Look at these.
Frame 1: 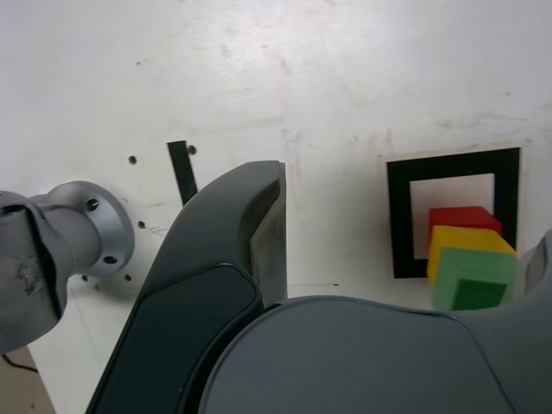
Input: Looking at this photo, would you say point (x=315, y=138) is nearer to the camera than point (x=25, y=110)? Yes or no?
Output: yes
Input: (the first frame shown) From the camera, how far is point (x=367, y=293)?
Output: approximately 31.7 centimeters
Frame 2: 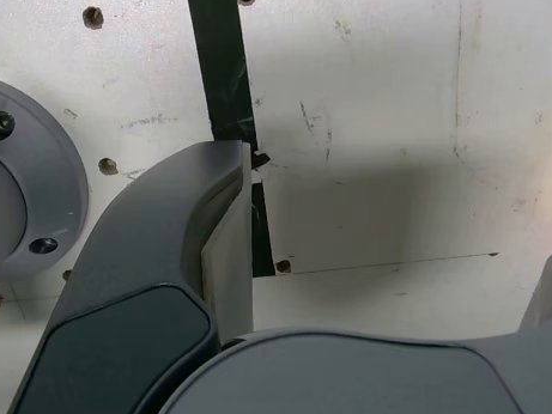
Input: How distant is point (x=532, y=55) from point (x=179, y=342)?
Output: approximately 20.9 centimeters
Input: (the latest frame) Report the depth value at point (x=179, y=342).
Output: approximately 6.7 centimeters
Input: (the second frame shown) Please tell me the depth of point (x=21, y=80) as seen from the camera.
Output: approximately 19.7 centimeters
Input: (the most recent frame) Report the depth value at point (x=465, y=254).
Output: approximately 25.6 centimeters
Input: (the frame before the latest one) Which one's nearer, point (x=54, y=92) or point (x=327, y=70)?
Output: point (x=327, y=70)
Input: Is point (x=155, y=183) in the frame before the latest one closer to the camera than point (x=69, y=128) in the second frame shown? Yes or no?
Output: no
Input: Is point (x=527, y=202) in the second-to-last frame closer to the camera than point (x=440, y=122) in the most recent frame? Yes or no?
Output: no
